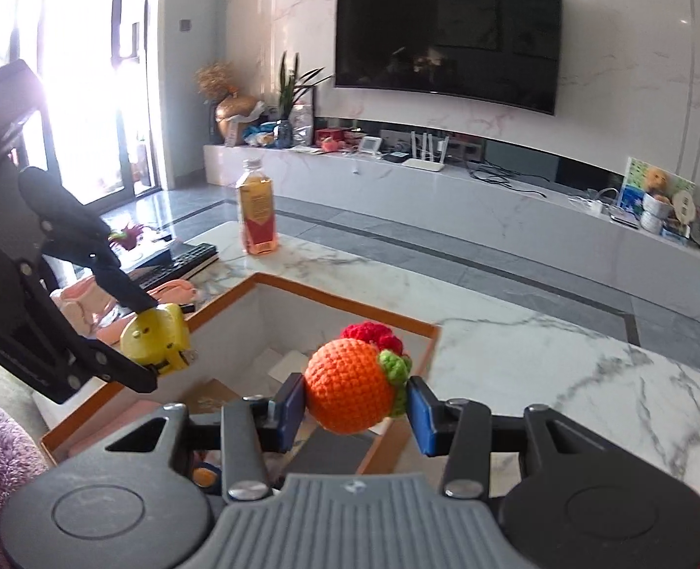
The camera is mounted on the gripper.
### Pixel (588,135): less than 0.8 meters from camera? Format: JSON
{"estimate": false}

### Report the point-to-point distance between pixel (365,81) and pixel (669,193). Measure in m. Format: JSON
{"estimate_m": 1.72}

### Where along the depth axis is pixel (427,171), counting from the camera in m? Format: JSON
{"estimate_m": 1.74}

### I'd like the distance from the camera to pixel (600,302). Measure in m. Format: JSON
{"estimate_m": 1.35}

